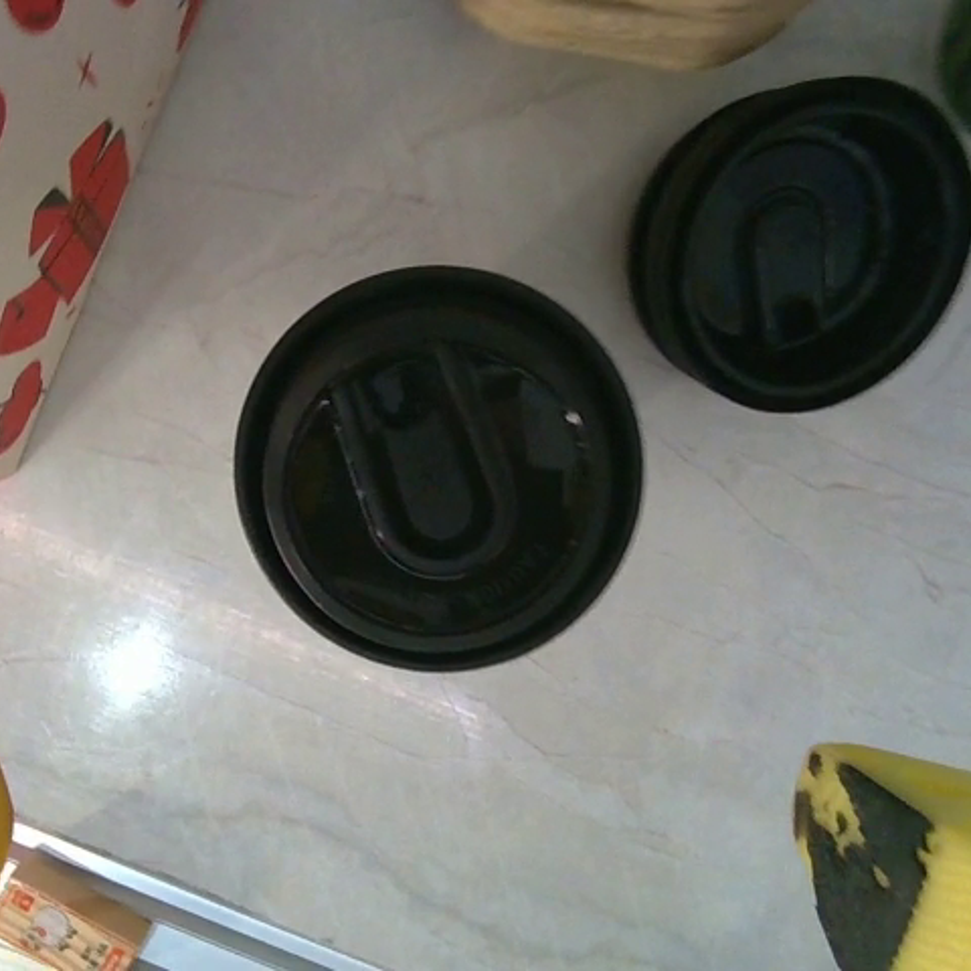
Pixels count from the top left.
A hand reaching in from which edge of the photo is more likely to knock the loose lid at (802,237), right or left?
Right

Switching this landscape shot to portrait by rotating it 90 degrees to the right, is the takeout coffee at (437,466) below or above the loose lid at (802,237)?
Above

